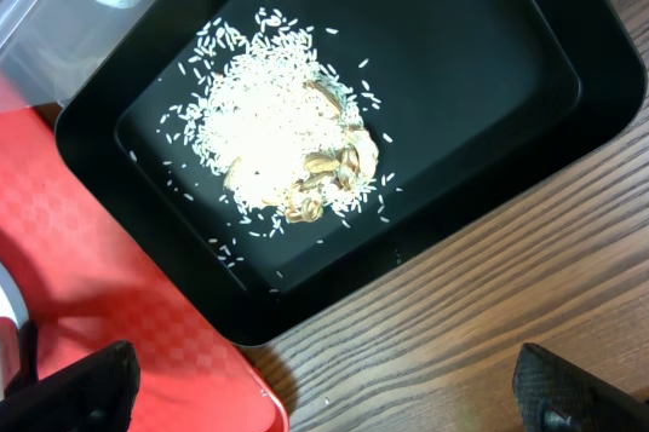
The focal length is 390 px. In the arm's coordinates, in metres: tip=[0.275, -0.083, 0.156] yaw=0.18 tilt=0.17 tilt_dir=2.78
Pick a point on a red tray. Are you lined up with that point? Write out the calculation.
Red tray: pixel (102, 297)
Where the gripper would land: (364, 187)
Error right in the image ≈ -0.209 m
Error up in the image ≈ -0.104 m
Image right, in the arm's axes = (cos(yaw), sin(yaw)) = (cos(0.18), sin(0.18)) = (0.984, 0.179)
Image up, in the arm's axes = (-sin(yaw), cos(yaw)) = (-0.179, 0.984)
Move = error right · image right + error up · image up = -0.209 · (0.984, 0.179) + (-0.104) · (-0.179, 0.984) = (-0.187, -0.140) m
Target = tip + move = (0.275, -0.083) + (-0.187, -0.140) = (0.088, -0.223) m
Length of the move = √((-0.187)² + (-0.140)²) = 0.234 m
Lined up (within 0.02 m)? 0.234 ≥ 0.02, so no
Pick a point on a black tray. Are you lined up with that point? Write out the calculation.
Black tray: pixel (505, 78)
Where the gripper would land: (364, 187)
Error right in the image ≈ 0.075 m
Error up in the image ≈ 0.066 m
Image right, in the arm's axes = (cos(yaw), sin(yaw)) = (cos(0.18), sin(0.18)) = (0.984, 0.179)
Image up, in the arm's axes = (-sin(yaw), cos(yaw)) = (-0.179, 0.984)
Move = error right · image right + error up · image up = 0.075 · (0.984, 0.179) + 0.066 · (-0.179, 0.984) = (0.062, 0.078) m
Target = tip + move = (0.275, -0.083) + (0.062, 0.078) = (0.337, -0.005) m
Length of the move = √(0.062² + 0.078²) = 0.100 m
Lined up (within 0.02 m)? 0.100 ≥ 0.02, so no
